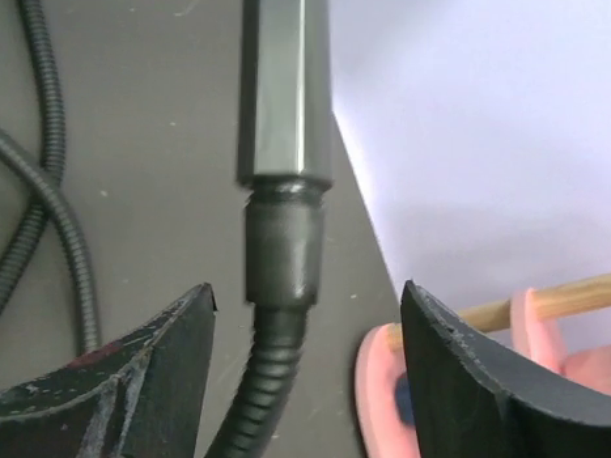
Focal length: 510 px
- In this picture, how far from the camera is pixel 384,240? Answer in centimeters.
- About 72.5 centimeters.
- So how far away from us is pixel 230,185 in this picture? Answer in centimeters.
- About 48.0 centimeters.
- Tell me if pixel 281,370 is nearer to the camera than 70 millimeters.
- No.
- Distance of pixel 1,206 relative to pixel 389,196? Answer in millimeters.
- About 524 millimeters.
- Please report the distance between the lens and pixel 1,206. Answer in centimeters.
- About 29.8 centimeters.
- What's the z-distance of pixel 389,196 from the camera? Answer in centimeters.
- About 73.0 centimeters.
